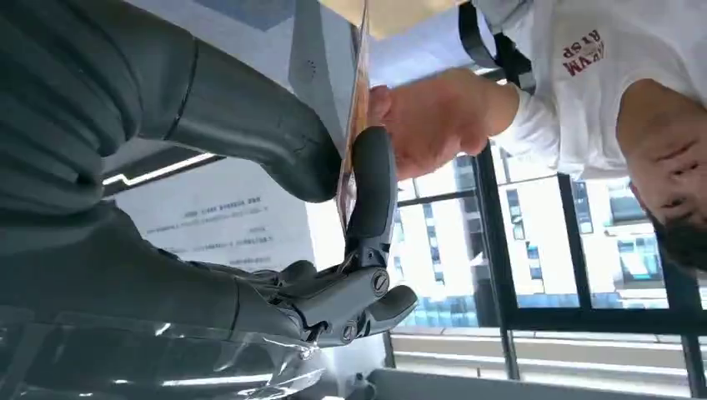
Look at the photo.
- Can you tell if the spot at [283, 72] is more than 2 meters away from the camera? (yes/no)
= Yes.
